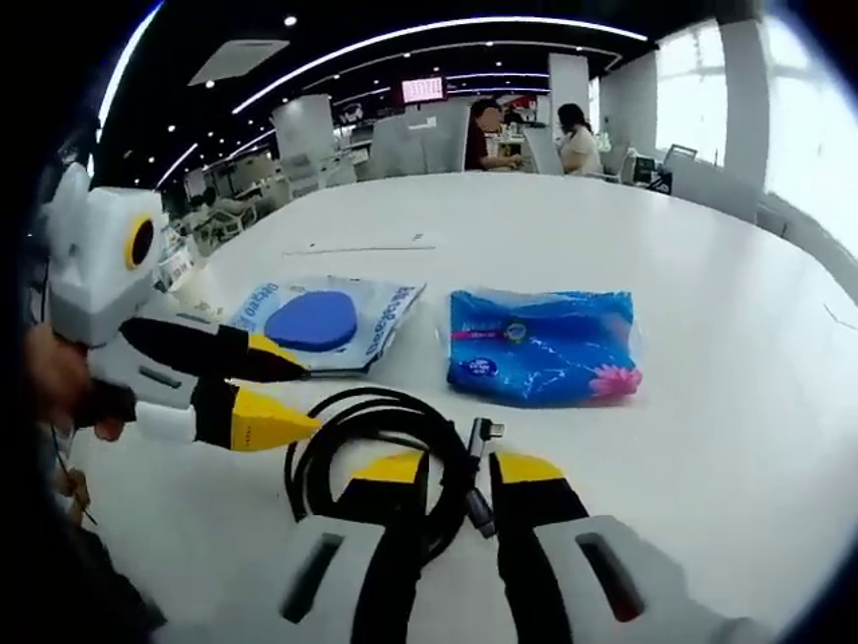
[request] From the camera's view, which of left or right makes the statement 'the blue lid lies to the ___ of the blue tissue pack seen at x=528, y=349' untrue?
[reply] right
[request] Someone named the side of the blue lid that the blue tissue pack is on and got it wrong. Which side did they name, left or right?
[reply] left
